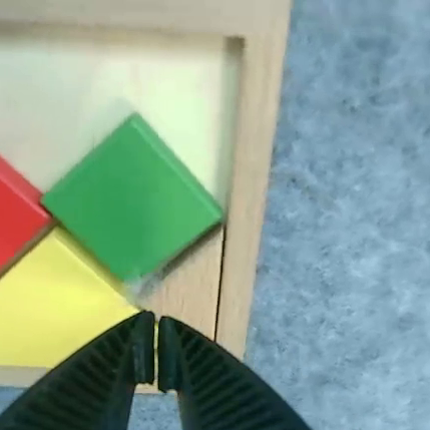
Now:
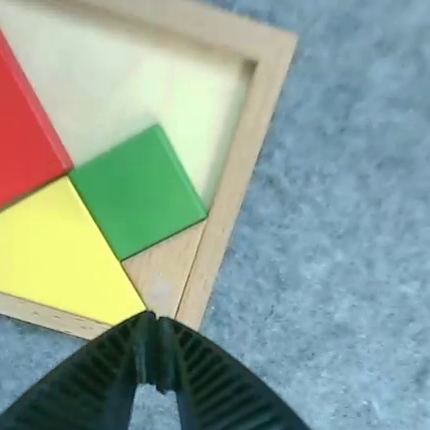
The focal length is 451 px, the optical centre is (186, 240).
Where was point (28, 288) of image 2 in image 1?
[45, 358]
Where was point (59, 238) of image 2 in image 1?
[62, 302]
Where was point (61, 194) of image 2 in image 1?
[52, 253]
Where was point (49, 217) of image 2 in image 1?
[44, 283]
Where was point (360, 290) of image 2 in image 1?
[424, 276]
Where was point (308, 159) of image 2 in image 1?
[336, 143]
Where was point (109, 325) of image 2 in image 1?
hidden
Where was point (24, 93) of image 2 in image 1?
out of view
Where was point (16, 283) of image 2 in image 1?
[30, 356]
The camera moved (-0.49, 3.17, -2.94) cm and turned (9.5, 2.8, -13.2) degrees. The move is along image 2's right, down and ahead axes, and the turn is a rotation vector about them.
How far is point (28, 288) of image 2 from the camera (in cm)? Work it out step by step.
Match in image 1: (45, 358)
Lens distortion: small
Without the rotation = (45, 358) rotated by (-9.5, -2.8, 13.2) degrees = (-22, 403)
Parallax in y = 403 - 288 = 115 px
Pixels from centre = 403 - 240 = 163 px
Depth = (focal length · move down - pixels from centre · move ahead) / parallax = (451 · 3.17 - 163 · (-2.94)) / 115 = (1429.67 - (-479.22)) / 115 = 1908.89 / 115 = 16.6 cm
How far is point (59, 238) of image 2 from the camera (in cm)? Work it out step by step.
Match in image 1: (62, 302)
Lens distortion: small
Without the rotation = (62, 302) rotated by (-9.5, -2.8, 13.2) degrees = (13, 347)
Parallax in y = 347 - 238 = 109 px
Pixels from centre = 347 - 240 = 107 px
Depth = (focal length · move down - pixels from centre · move ahead) / parallax = (451 · 3.17 - 107 · (-2.94)) / 109 = (1429.67 - (-314.58)) / 109 = 1744.25 / 109 = 16.0 cm
